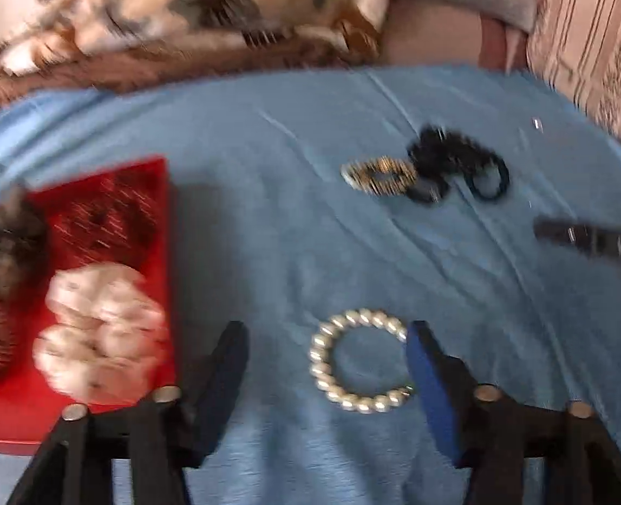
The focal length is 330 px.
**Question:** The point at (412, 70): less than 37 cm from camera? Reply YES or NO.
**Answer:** NO

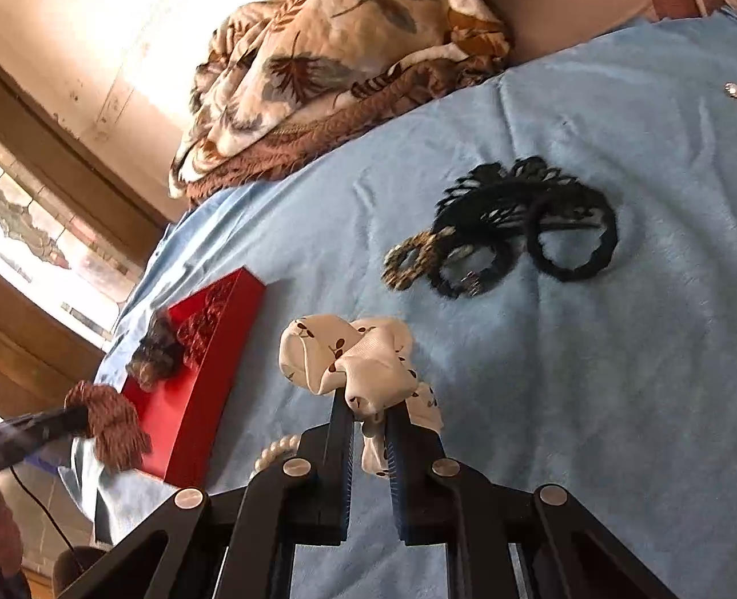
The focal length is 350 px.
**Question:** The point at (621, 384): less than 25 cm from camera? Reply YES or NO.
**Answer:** YES

